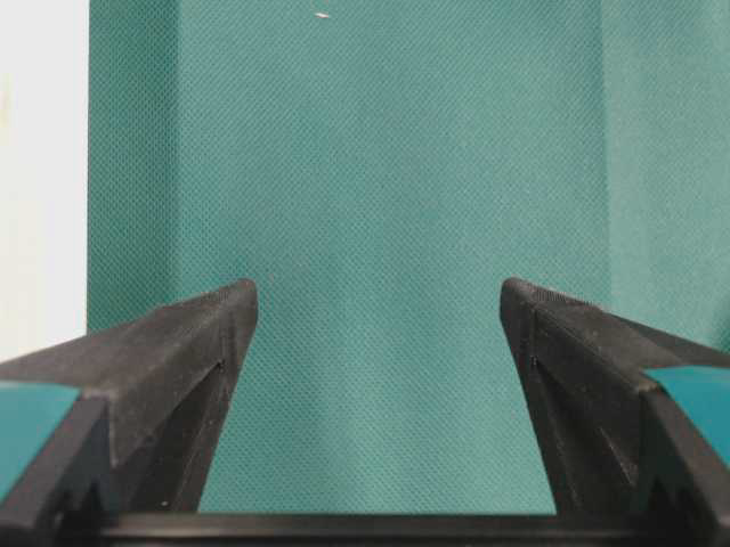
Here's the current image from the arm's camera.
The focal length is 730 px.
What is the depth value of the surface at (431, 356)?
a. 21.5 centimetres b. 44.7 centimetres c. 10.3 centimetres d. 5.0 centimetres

a

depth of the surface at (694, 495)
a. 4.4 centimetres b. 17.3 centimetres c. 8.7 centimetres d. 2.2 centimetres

c

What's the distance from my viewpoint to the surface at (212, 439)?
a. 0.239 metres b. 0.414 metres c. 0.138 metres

c

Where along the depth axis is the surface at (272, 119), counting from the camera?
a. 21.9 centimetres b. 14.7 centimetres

a

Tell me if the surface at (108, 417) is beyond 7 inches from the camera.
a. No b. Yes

a

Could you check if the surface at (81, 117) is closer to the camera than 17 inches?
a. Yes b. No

a

